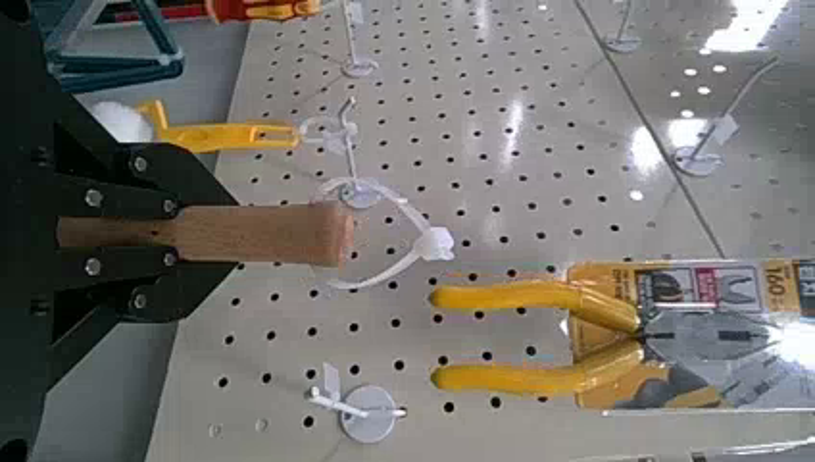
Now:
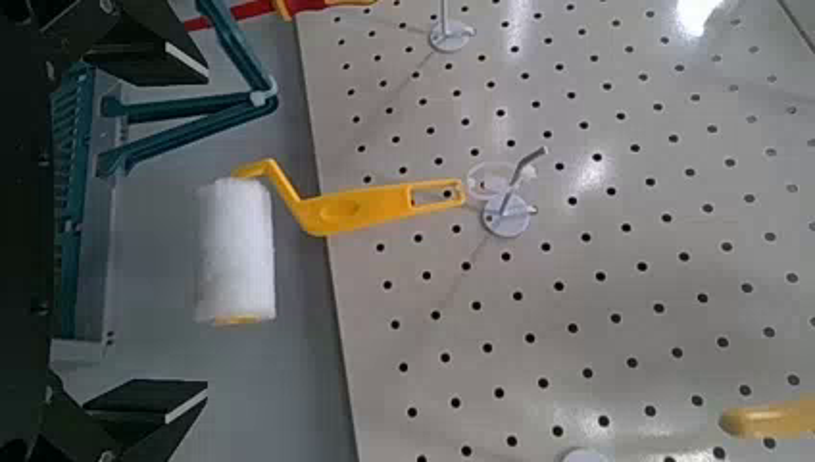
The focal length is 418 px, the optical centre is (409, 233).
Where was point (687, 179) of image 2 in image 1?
[519, 183]
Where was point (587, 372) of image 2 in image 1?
[395, 322]
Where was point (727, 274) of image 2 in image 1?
[536, 257]
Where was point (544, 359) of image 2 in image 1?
[361, 307]
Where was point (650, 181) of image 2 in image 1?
[489, 181]
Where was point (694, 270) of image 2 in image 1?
[509, 251]
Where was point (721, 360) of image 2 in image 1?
[516, 325]
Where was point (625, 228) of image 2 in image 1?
[460, 213]
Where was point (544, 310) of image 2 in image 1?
[372, 269]
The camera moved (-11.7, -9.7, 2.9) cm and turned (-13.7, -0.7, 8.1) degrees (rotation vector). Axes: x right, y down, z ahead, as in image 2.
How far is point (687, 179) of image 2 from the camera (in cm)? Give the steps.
Same point in image 1: (519, 183)
Lens distortion: small
With the camera's turn undone = (519, 183) rotated by (13.7, 0.7, -8.1) degrees = (516, 60)
Parallax in x = 516 - 687 = -171 px
Pixels from centre = 516 - 409 = 107 px
Depth = (focal length * move right - pixels from centre * move ahead) / parallax = (418 * (-11.7) - 107 * 2.9) / (-171) = (-4890.6 - 310.3) / (-171) = -5200.9 / (-171) = 30.4 cm
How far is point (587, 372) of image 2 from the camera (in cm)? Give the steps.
Same point in image 1: (395, 322)
Lens distortion: small
With the camera's turn undone = (395, 322) rotated by (13.7, 0.7, -8.1) degrees = (406, 222)
Parallax in x = 406 - 587 = -181 px
Pixels from centre = 406 - 409 = -3 px
Depth = (focal length * move right - pixels from centre * move ahead) / parallax = (418 * (-11.7) - (-3) * 2.9) / (-181) = (-4890.6 - (-8.7)) / (-181) = -4881.9 / (-181) = 27.0 cm
